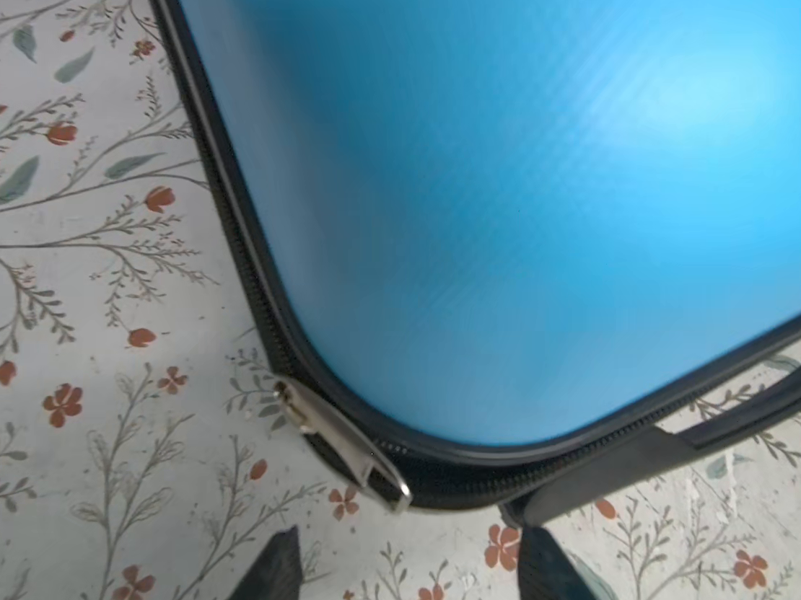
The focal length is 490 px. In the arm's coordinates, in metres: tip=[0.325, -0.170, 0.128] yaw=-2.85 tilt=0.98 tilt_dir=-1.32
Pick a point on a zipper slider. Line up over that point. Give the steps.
Zipper slider: pixel (322, 421)
Where the gripper would land: (384, 568)
Error right in the picture ≈ -0.018 m
Error up in the picture ≈ 0.025 m
Picture right, in the arm's axes = (cos(yaw), sin(yaw)) = (cos(-2.85), sin(-2.85)) = (-0.958, -0.287)
Picture up, in the arm's axes = (-sin(yaw), cos(yaw)) = (0.287, -0.958)
Move = error right × picture right + error up × picture up = -0.018 × (-0.958, -0.287) + 0.025 × (0.287, -0.958) = (0.024, -0.019) m
Target = tip + move = (0.325, -0.170) + (0.024, -0.019) = (0.349, -0.189) m
Distance to move = √(0.024² + (-0.019)²) = 0.031 m
Already lined up (within 0.02 m)? 0.031 ≥ 0.02, so no
